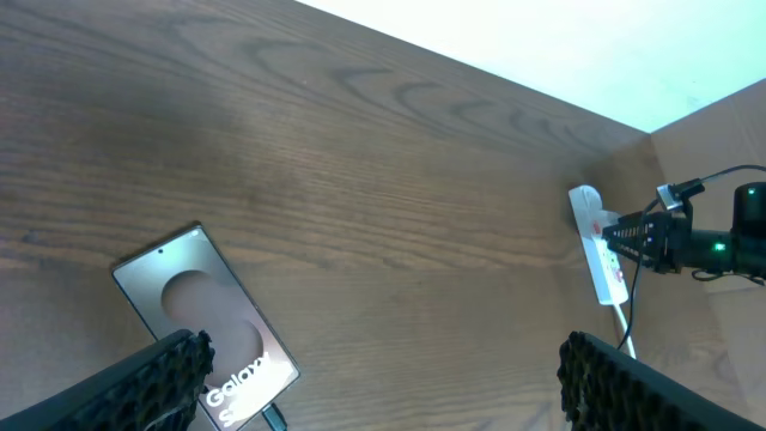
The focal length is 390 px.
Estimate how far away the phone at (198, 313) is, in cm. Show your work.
Real size ≈ 16.3 cm
Endpoints: (153, 246), (264, 408)
Size in the image = √((264 - 153)² + (408 - 246)²) = 196 px
Distance = focal length × real size / size in the image = 390 × 16.3 / 196 = 32.4 cm
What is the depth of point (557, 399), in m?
0.521
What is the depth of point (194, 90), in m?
0.390
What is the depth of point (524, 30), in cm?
60.8
